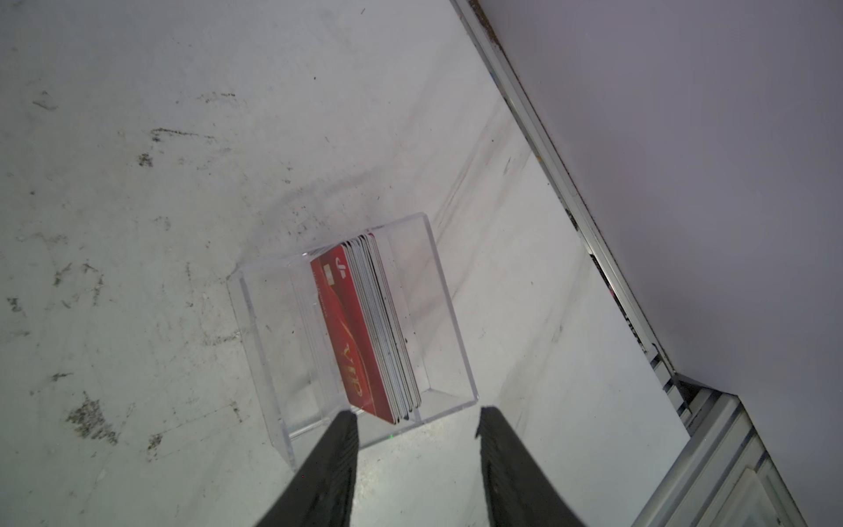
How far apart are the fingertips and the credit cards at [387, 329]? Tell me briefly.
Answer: The fingertips are 0.057 m from the credit cards at [387, 329].
